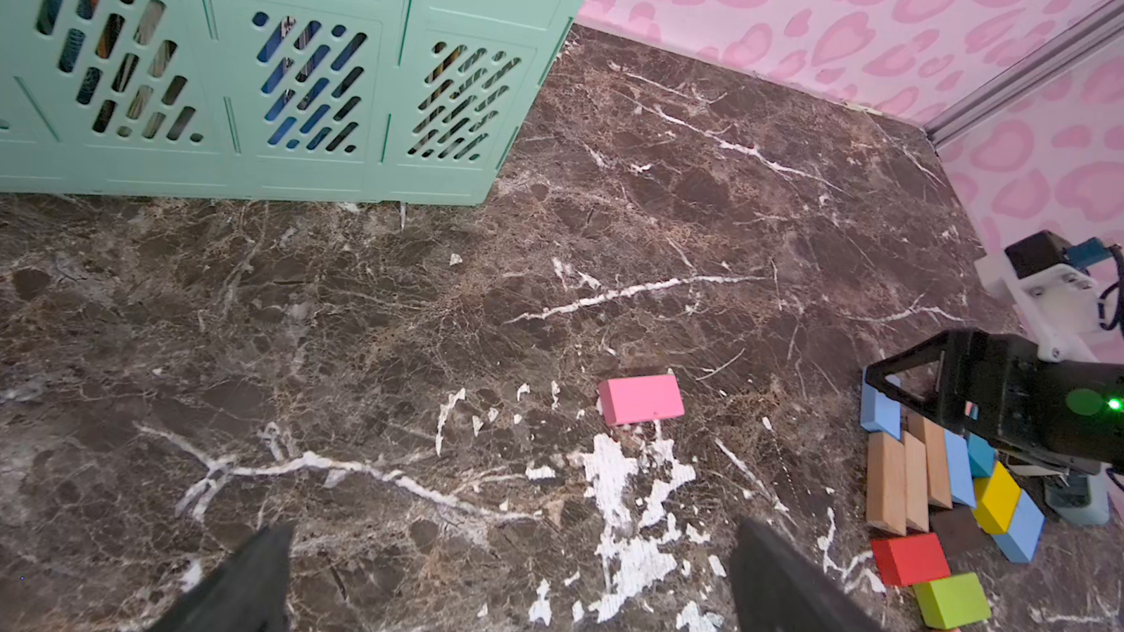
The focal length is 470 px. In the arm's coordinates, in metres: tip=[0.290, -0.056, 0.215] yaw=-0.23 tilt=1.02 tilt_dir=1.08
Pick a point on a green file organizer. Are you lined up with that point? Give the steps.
Green file organizer: pixel (257, 29)
Going straight down, the gripper lands at: (375, 555)
Gap right in the image ≈ -0.095 m
Gap up in the image ≈ 0.194 m
Image right, in the arm's axes = (cos(yaw), sin(yaw)) = (cos(-0.23), sin(-0.23)) = (0.974, -0.228)
Image up, in the arm's axes = (-sin(yaw), cos(yaw)) = (0.228, 0.974)
Move = gap right × image right + gap up × image up = -0.095 × (0.974, -0.228) + 0.194 × (0.228, 0.974) = (-0.048, 0.211) m
Goal = tip + move = (0.290, -0.056) + (-0.048, 0.211) = (0.242, 0.155) m
Distance to move = √((-0.048)² + 0.211²) = 0.216 m
Lined up (within 0.02 m)? 0.216 ≥ 0.02, so no
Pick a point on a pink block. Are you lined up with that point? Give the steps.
Pink block: pixel (638, 398)
Going straight down, the gripper lands at: (375, 555)
Gap right in the image ≈ 0.168 m
Gap up in the image ≈ 0.091 m
Image right, in the arm's axes = (cos(yaw), sin(yaw)) = (cos(-0.23), sin(-0.23)) = (0.974, -0.228)
Image up, in the arm's axes = (-sin(yaw), cos(yaw)) = (0.228, 0.974)
Move = gap right × image right + gap up × image up = 0.168 × (0.974, -0.228) + 0.091 × (0.228, 0.974) = (0.184, 0.050) m
Goal = tip + move = (0.290, -0.056) + (0.184, 0.050) = (0.474, -0.006) m
Distance to move = √(0.184² + 0.050²) = 0.191 m
Lined up (within 0.02 m)? 0.191 ≥ 0.02, so no
